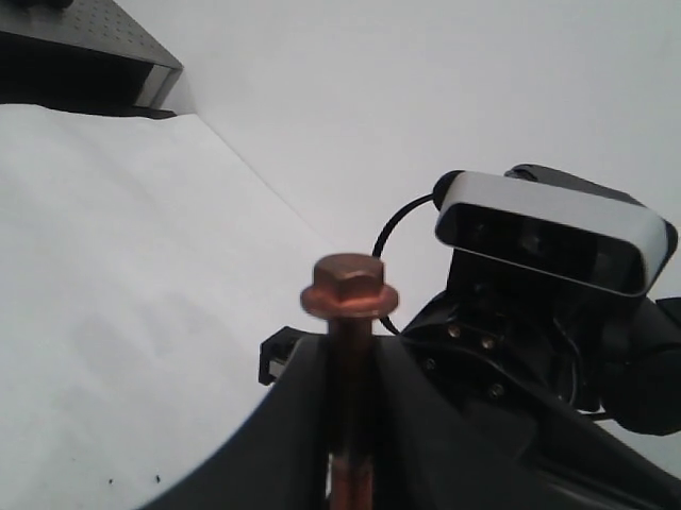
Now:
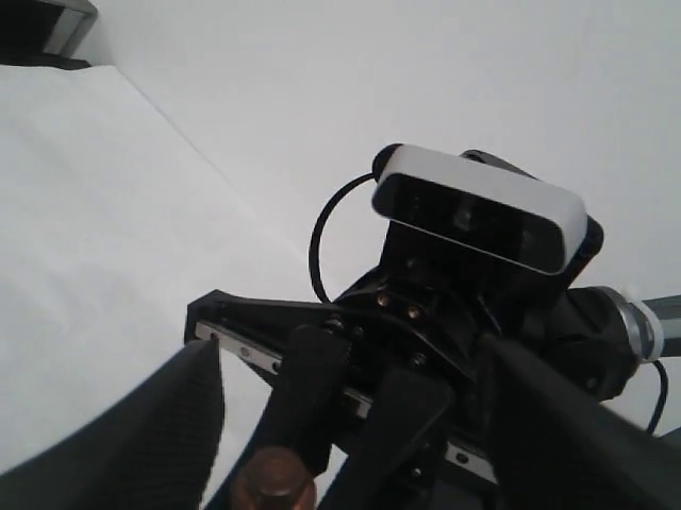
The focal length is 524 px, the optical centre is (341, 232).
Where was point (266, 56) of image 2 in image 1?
[335, 95]
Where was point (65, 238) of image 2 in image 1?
[153, 267]
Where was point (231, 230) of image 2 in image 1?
[304, 262]
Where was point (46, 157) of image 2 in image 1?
[137, 195]
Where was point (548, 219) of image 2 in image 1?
moved
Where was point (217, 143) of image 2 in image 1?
[290, 181]
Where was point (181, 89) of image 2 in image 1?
[256, 132]
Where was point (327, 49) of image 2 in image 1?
[393, 84]
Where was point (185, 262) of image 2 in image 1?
[262, 292]
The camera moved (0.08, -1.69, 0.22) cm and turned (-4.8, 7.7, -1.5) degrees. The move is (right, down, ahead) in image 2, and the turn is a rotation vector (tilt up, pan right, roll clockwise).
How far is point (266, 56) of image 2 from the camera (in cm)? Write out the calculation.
Same point in image 1: (335, 95)
Lens distortion: small
With the camera's turn undone = (335, 95) rotated by (4.8, -7.7, 1.5) degrees = (267, 44)
Parallax in y = 44 - 56 = -12 px
Pixels from centre = 44 - 232 = -188 px
Depth = (focal length * move down - pixels from centre * move ahead) / parallax = (524 * (-1.69) - (-188) * 0.22) / (-12) = (-885.56 - (-41.36)) / (-12) = -844.2 / (-12) = 70.4 cm
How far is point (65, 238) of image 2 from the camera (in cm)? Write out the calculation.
Same point in image 1: (153, 267)
Lens distortion: small
With the camera's turn undone = (153, 267) rotated by (4.8, -7.7, 1.5) degrees = (69, 218)
Parallax in y = 218 - 238 = -20 px
Pixels from centre = 218 - 232 = -14 px
Depth = (focal length * move down - pixels from centre * move ahead) / parallax = (524 * (-1.69) - (-14) * 0.22) / (-20) = (-885.56 - (-3.08)) / (-20) = -882.48 / (-20) = 44.1 cm
